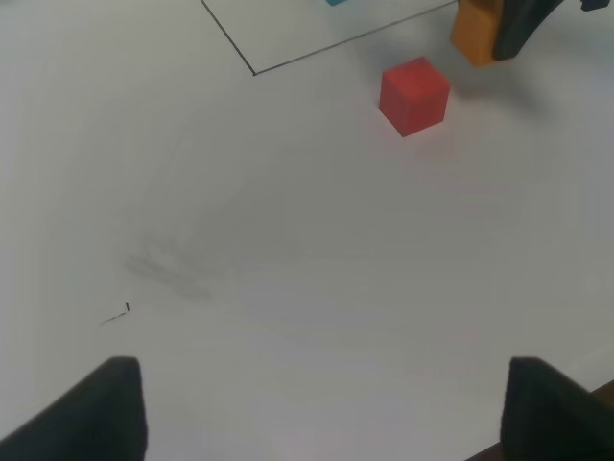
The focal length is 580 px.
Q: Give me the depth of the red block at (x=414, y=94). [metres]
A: 0.45 m
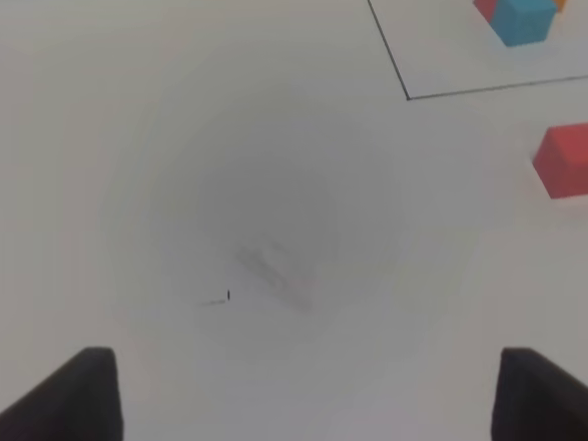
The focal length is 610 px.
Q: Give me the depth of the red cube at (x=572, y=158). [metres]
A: 0.43 m
